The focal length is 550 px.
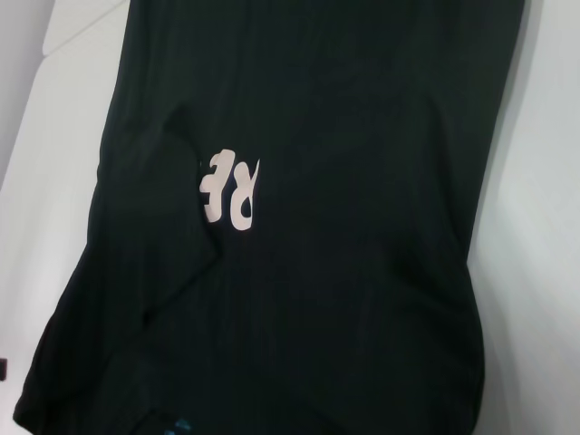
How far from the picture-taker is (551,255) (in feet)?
0.71

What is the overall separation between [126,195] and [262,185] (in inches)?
6.76

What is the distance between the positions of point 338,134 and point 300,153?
0.03 metres

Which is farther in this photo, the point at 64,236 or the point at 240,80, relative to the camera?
the point at 64,236

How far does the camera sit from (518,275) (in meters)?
0.22

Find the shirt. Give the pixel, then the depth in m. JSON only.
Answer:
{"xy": [299, 227], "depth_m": 0.311}

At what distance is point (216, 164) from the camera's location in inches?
15.41

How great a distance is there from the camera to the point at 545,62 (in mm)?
239

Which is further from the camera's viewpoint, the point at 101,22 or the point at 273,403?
the point at 101,22

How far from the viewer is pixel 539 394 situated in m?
0.20

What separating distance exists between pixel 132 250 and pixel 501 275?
0.990 ft

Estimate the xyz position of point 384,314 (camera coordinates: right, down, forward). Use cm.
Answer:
(4.1, 4.4, 25.4)

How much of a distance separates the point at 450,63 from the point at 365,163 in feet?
0.21

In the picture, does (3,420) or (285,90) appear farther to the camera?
(3,420)

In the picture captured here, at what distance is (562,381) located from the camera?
201 mm

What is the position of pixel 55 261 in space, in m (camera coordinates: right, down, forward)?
(-0.241, 0.043, 0.558)

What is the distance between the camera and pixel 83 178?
56.7 centimetres

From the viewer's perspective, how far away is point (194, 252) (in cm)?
37.8
